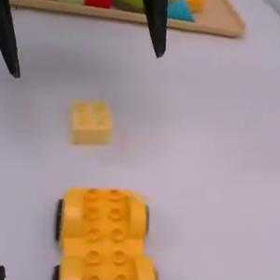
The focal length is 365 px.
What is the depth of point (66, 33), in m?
0.426
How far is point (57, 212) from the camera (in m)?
0.237
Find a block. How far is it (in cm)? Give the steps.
Position in the image: (91, 123)
Edges: (71, 122), (111, 122)
Apparent span = 111 - 71 = 40 px
Physical span ≈ 3.4 cm
Depth = focal length * physical span / apparent span = 365 * 3.4 / 40 = 31.0 cm
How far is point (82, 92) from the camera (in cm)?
36.3
